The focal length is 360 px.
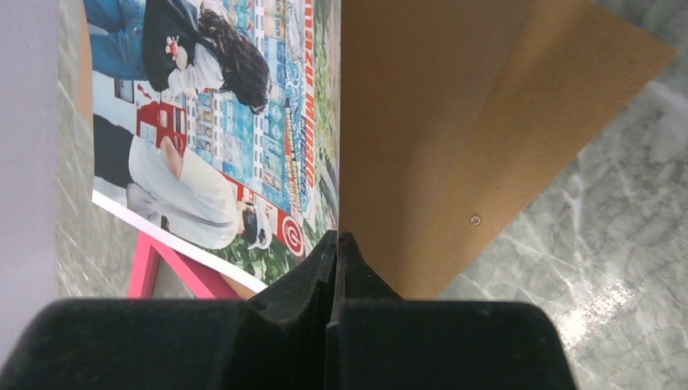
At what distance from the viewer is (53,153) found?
0.485m

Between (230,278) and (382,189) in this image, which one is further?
(230,278)

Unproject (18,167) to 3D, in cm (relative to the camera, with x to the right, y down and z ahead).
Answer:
(-41.2, -3.5, 46.7)

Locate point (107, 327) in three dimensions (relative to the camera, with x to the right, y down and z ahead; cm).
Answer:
(-2.1, 1.2, 3.3)

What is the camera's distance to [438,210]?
0.648 feet

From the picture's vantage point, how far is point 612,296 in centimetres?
16.4

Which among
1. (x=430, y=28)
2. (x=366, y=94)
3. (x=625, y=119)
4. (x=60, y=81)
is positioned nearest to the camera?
(x=625, y=119)

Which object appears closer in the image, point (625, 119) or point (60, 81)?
point (625, 119)

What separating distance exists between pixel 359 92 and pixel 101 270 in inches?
19.12

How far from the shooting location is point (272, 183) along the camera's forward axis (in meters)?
0.251

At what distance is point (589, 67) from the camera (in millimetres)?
145

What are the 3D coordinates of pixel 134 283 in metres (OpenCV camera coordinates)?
(-0.231, 0.097, 0.404)

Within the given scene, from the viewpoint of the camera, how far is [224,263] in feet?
1.002

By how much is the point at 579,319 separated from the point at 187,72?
0.295 m

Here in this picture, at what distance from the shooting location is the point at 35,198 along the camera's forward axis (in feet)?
1.681

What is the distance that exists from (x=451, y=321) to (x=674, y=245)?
17.2 centimetres

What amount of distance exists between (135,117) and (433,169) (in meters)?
0.269

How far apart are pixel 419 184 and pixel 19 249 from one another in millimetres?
641

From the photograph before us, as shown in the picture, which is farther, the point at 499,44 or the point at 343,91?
the point at 343,91

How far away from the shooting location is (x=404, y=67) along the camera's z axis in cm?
18.7

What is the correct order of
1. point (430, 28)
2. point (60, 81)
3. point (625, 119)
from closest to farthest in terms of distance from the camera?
point (625, 119)
point (430, 28)
point (60, 81)

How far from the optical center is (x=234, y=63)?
0.797 ft

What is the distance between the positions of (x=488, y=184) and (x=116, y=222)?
436 millimetres
